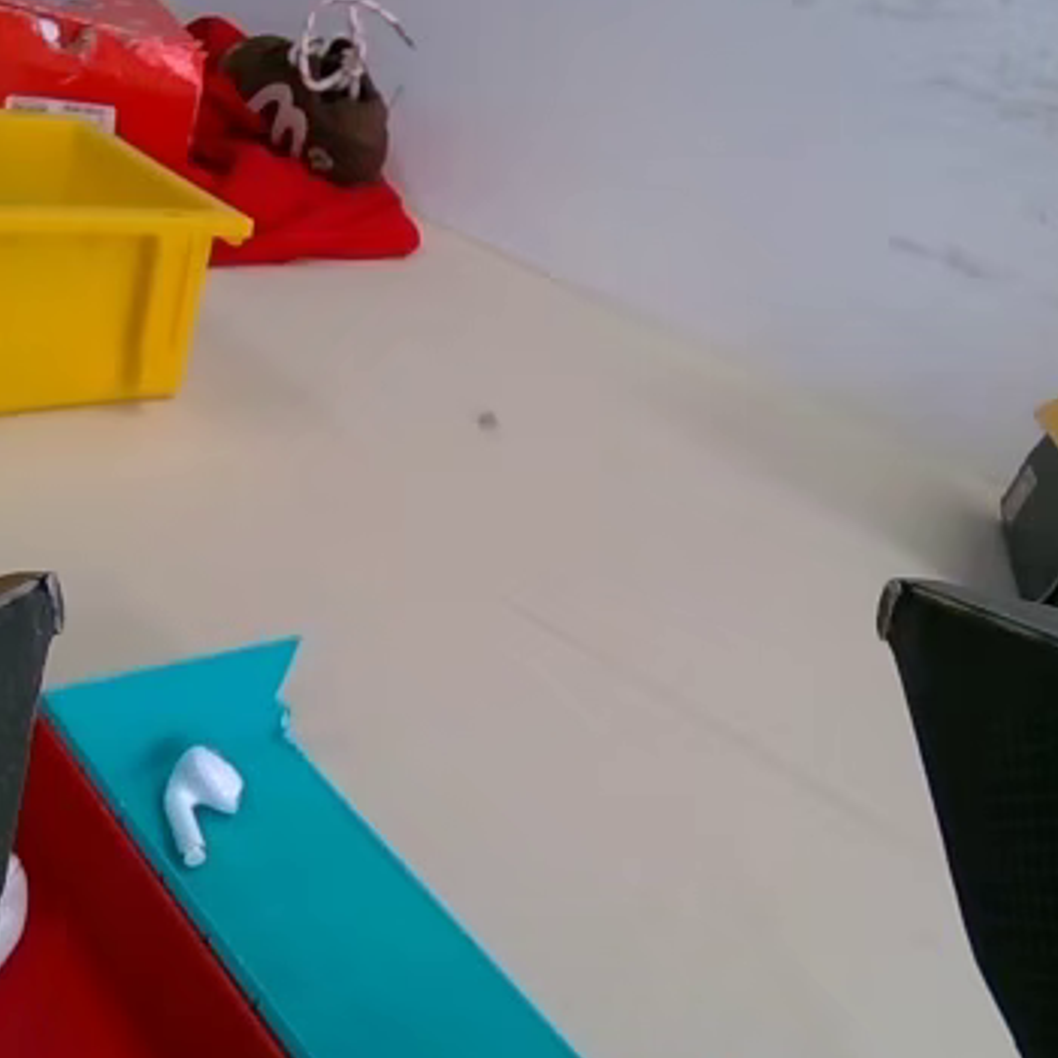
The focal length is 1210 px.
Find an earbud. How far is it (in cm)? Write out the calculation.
Position in the image: (207, 781)
Endpoints: (172, 839), (223, 760)
Span in the image = √((223 - 172)² + (839 - 760)²) = 94 px
Physical span ≈ 2.3 cm
Distance = focal length · physical span / span in the image = 1210 · 2.3 / 94 = 29.6 cm
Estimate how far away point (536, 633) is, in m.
0.424
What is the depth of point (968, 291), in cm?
72.7
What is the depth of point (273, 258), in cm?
69.8
